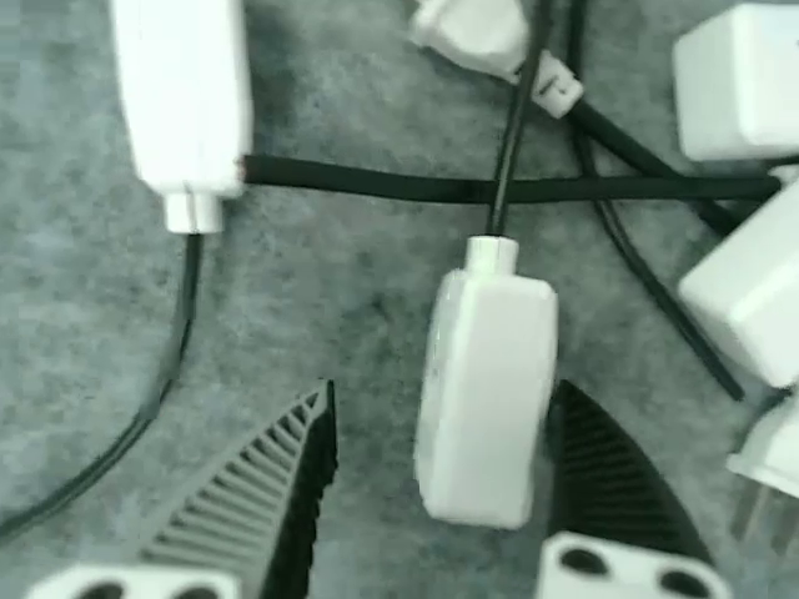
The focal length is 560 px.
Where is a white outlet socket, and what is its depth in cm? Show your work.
Location: (487, 399)
Edges: (469, 525), (506, 239)
Span in the image = sqrt((506 - 469)**2 + (525 - 239)**2) = 288 px
Physical span ~ 5.8 cm
Depth = focal length * physical span / span in the image = 560 * 5.8 / 288 = 11.3 cm
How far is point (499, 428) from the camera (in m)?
0.11
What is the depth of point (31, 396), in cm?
12.3
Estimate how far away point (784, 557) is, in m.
0.15
